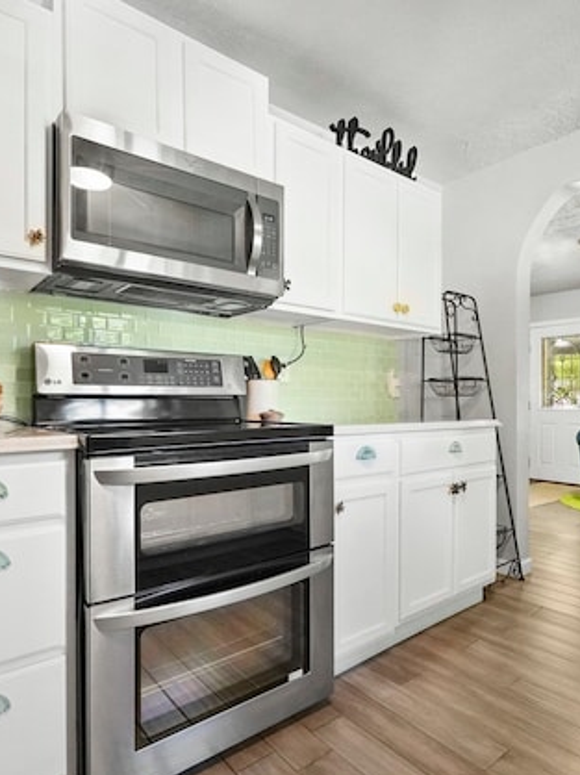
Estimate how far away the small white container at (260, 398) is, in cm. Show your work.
Edges: (258, 379), (258, 421)
Physical size: about 17.5 cm
Size in pixels = 421 - 379 = 42 px
Focal length: about 520 px
Distance from the camera = focal length * physical size / size in pixels = 520 * 17.5 / 42 = 216.7 cm
